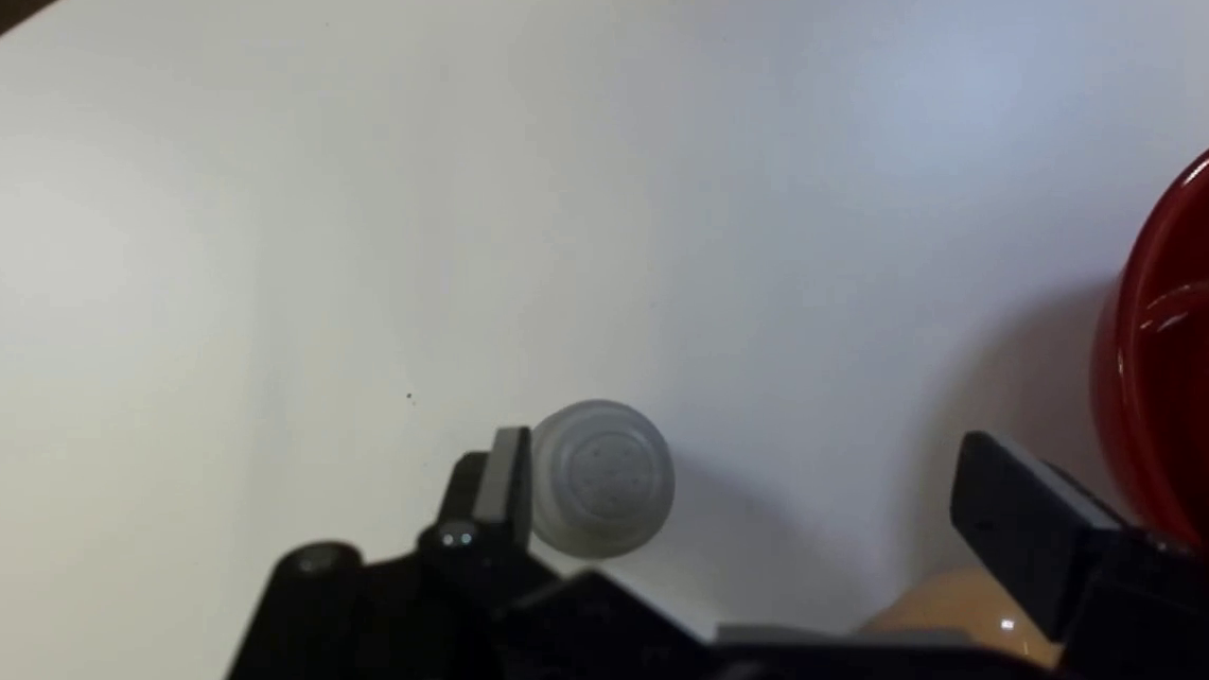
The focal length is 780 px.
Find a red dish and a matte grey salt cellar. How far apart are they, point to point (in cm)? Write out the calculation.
Red dish: at (1119, 381), depth ≈ 20.4 cm
Matte grey salt cellar: at (602, 480), depth ≈ 18.5 cm
Difference in the image plane ≈ 13.7 cm
Depth difference = 20.4 − 18.5 = 1.9 cm
Distance = √(difference in the image plane² + depth difference²) = √(13.7² + 1.9²) = 13.8 cm
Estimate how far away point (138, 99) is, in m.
0.265
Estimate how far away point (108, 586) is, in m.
0.241
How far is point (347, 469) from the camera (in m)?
0.249
